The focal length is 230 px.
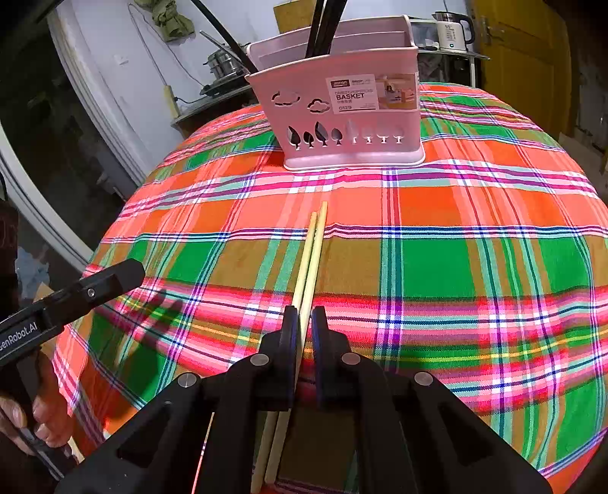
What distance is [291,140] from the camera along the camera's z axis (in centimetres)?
20.6

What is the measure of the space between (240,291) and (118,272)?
8.4 centimetres

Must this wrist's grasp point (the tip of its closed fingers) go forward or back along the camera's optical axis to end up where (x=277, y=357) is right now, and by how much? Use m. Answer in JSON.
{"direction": "back", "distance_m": 0.047}

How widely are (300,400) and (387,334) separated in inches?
2.21

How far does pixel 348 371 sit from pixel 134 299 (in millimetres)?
218

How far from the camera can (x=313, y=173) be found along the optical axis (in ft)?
0.704

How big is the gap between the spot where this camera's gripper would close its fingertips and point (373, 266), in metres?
0.052

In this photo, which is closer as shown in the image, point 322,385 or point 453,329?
point 322,385

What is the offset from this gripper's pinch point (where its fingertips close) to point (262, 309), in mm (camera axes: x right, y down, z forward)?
(-26, -2, 14)

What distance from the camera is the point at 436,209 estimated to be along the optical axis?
0.146 m

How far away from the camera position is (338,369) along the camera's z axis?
0.075 m

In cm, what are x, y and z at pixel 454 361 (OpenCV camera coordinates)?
(7.6, 5.3, 8.9)

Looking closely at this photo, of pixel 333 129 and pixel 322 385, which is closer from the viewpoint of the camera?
pixel 322 385

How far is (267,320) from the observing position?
0.451ft

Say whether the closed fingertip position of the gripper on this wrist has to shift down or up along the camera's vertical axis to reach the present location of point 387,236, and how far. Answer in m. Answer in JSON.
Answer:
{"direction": "up", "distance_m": 0.049}

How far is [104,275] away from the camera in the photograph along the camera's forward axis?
10.1cm

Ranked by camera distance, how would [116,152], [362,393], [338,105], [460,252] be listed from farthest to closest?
[116,152]
[338,105]
[460,252]
[362,393]

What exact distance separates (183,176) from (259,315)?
10.99 inches

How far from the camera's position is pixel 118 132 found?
2.738ft

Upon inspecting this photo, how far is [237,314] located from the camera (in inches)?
5.74

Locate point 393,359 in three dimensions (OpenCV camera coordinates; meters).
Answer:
(0.045, 0.052, 0.102)

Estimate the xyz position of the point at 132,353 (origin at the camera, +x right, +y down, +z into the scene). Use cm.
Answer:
(-14.8, 8.6, 15.0)

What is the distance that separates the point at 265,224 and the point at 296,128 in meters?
0.095

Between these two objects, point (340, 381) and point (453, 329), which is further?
point (453, 329)

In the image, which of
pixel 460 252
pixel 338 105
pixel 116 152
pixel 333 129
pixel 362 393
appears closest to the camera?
pixel 362 393

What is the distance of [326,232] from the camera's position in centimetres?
16.4

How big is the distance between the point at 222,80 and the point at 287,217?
4.235 feet
